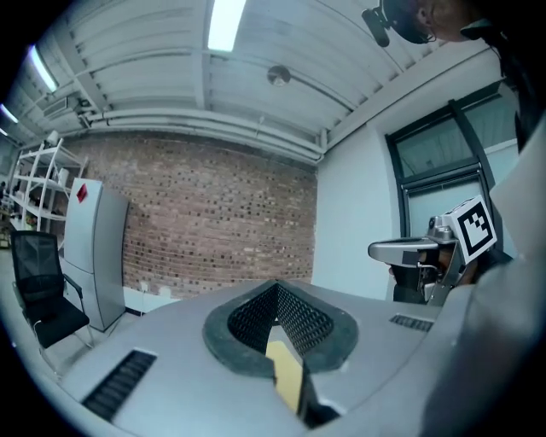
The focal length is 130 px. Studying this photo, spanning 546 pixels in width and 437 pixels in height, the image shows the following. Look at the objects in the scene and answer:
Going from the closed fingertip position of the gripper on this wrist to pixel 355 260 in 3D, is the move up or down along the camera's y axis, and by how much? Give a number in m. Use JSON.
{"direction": "down", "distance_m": 0.410}

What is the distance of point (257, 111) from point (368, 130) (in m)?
1.41

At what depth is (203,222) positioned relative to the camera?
1.38 m

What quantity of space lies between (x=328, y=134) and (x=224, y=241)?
2.06 meters

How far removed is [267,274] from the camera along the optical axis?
1574 millimetres

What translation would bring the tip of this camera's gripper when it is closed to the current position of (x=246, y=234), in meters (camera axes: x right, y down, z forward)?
(-0.348, 0.156, 1.432)

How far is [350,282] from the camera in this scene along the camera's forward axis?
46.97 inches

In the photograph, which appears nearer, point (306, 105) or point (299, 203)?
point (306, 105)

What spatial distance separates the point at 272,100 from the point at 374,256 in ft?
5.99

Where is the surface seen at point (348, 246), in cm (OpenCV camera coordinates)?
(83.9, 32.8, 131.3)

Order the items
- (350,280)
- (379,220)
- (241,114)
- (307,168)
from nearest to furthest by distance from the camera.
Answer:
(379,220) < (350,280) < (241,114) < (307,168)

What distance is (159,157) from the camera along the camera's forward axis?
1.23 meters

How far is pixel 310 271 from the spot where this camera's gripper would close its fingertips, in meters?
1.92

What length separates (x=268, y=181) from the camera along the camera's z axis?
1717 mm

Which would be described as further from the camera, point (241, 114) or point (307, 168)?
point (307, 168)

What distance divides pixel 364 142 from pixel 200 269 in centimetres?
241.6

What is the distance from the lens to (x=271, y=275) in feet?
5.22

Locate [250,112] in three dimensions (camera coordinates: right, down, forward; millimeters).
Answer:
(-315, -1408, 1427)

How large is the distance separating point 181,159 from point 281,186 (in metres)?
1.39

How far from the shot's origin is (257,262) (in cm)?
154.8

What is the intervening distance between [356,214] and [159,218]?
87.89 inches

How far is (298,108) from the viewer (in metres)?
1.32

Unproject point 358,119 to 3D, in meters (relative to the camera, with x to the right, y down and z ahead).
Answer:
(0.989, -1.137, 1.124)

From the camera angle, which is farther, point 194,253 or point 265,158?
point 265,158

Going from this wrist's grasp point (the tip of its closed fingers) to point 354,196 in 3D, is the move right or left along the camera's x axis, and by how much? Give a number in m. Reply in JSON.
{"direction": "right", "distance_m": 0.911}

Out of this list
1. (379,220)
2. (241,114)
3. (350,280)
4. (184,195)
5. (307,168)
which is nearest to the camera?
(379,220)

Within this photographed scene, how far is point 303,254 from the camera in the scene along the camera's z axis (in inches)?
70.22
